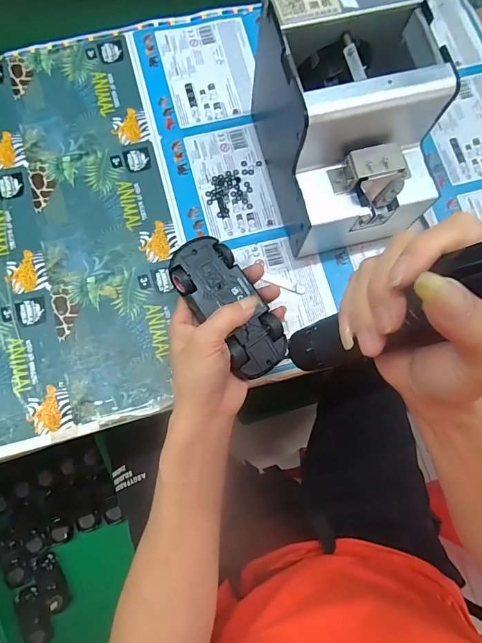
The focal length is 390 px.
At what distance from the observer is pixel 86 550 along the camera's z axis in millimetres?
1009

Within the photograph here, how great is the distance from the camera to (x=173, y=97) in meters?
0.463

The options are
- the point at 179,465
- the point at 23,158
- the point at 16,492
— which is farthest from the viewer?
the point at 16,492

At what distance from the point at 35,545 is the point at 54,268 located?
92.3cm

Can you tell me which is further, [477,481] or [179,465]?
[179,465]

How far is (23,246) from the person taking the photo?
1.346ft

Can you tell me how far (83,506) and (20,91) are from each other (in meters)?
0.960

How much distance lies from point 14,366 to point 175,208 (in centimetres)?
23.4

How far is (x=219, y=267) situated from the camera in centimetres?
35.4

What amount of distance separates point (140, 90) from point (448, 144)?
1.209 ft

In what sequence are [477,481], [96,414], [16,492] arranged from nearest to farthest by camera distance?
[477,481], [96,414], [16,492]

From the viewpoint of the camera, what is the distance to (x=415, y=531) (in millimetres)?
483

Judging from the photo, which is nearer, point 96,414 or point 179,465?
point 179,465

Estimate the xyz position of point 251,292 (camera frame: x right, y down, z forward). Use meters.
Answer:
(0.010, -0.026, 0.360)

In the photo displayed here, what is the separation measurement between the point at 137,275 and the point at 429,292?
0.313 meters

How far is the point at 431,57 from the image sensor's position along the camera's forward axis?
32.7 cm

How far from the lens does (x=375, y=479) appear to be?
20.68 inches

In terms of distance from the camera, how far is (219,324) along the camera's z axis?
321 millimetres

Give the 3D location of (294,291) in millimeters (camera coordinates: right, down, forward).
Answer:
(57, -32, 416)

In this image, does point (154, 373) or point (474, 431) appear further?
point (154, 373)

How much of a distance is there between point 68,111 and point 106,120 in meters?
0.045

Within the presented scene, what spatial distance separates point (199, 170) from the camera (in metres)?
0.443

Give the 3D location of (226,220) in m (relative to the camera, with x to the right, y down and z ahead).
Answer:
(-0.017, -0.111, 0.432)
